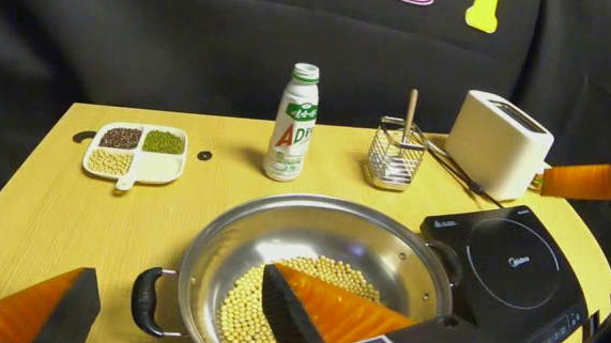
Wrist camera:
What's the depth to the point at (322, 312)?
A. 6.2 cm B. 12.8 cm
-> B.
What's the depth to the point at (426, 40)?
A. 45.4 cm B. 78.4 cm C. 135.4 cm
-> B.
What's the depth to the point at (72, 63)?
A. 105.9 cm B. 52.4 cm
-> B.
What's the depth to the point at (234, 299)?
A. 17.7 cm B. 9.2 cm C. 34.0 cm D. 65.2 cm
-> C.
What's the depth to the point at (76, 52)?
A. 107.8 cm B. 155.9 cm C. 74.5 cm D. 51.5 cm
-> D.
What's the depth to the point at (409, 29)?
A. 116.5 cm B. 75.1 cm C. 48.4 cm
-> B.
